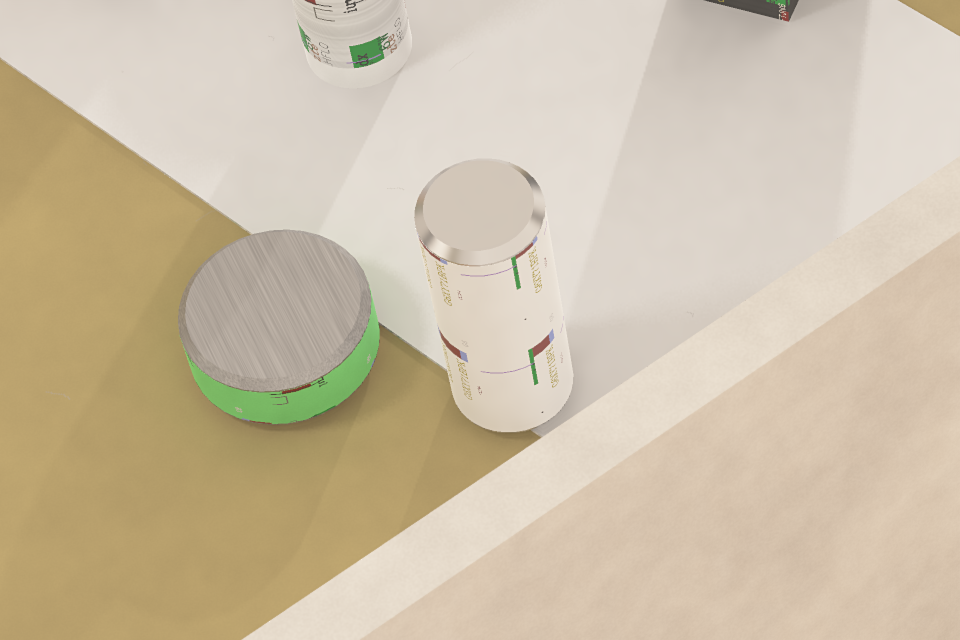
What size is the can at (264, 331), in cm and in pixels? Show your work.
Physical size ≈ 8.4 cm
Edge pixels: (187, 358), (371, 296)
Size in the image = √((371 - 187)² + (358 - 296)²) = 194 px
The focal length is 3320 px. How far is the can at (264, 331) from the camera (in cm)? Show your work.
Depth = focal length × physical size / size in the image = 3320 × 8.4 / 194 = 143.8 cm
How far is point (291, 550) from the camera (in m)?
1.409
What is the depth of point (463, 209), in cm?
133.0
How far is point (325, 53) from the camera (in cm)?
152.6
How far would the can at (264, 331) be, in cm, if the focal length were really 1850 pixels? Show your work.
Depth = focal length × physical size / size in the image = 1850 × 8.4 / 194 = 80.1 cm
